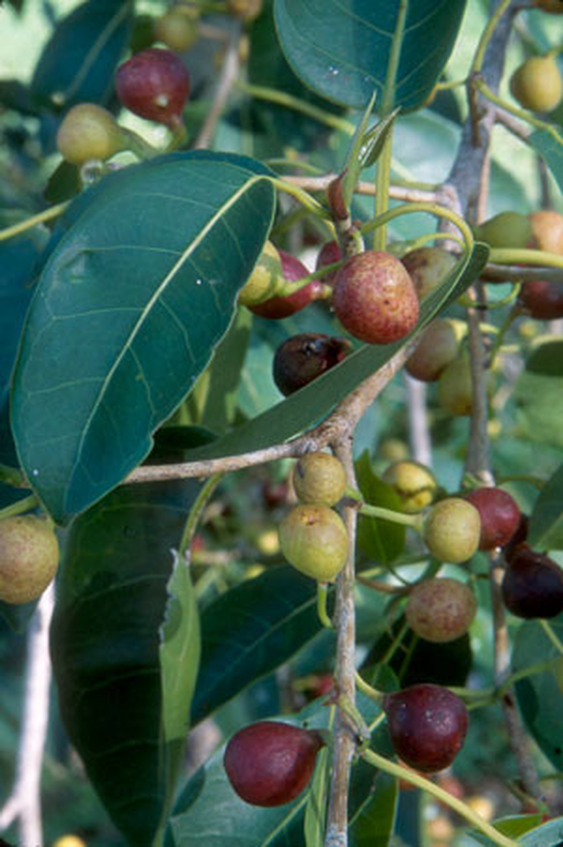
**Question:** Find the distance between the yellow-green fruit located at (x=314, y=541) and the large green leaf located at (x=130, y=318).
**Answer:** 4.6 cm

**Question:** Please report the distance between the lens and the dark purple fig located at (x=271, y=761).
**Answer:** 26.9 cm

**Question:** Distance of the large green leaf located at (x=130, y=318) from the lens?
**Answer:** 26.2 cm

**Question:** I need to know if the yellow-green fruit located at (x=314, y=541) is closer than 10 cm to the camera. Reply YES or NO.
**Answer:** NO

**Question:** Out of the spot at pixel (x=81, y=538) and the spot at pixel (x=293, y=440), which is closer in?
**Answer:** the spot at pixel (x=293, y=440)

